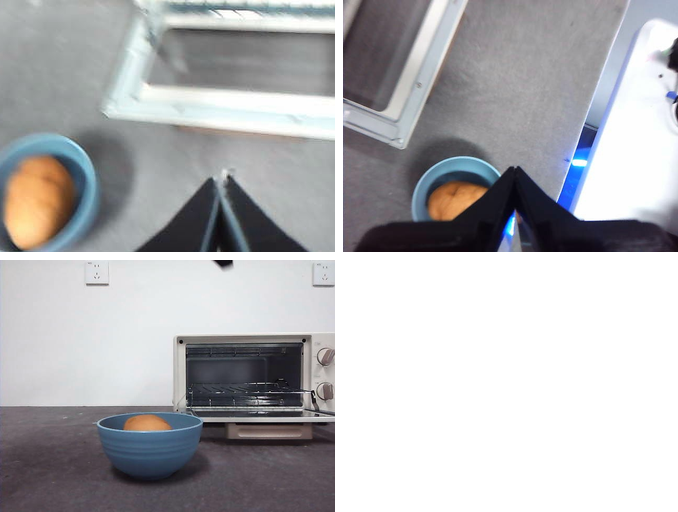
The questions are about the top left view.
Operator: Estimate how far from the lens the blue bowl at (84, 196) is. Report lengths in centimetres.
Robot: Roughly 46.8 centimetres.
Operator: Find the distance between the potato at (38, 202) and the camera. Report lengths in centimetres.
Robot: About 42.6 centimetres.
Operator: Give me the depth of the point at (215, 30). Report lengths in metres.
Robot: Close to 0.539 metres.
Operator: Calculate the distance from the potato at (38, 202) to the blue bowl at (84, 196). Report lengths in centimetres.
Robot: Straight line: 5.4 centimetres.
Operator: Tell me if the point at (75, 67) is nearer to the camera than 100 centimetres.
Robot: yes
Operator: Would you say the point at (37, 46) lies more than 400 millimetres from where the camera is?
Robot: yes
